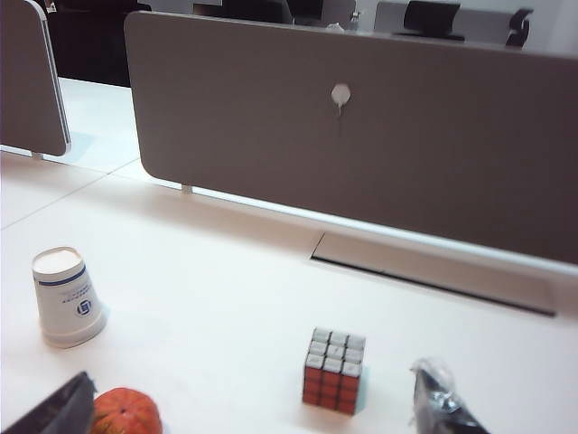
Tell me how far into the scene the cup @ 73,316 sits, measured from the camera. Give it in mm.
485 mm

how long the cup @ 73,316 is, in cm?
12.0 cm

